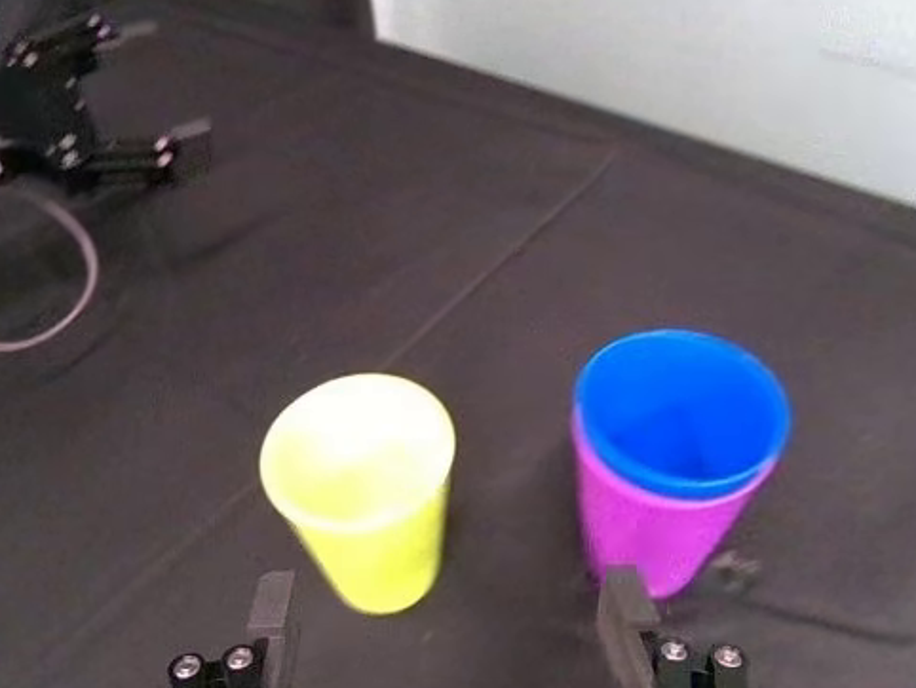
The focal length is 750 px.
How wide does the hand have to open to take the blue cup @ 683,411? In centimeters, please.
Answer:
About 6.5 centimeters.
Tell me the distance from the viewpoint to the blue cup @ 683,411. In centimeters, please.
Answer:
The depth is 28.0 centimeters.
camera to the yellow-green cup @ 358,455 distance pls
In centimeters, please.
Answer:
Depth: 28.8 centimeters.
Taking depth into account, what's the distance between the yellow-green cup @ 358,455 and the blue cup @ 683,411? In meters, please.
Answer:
~0.124 meters
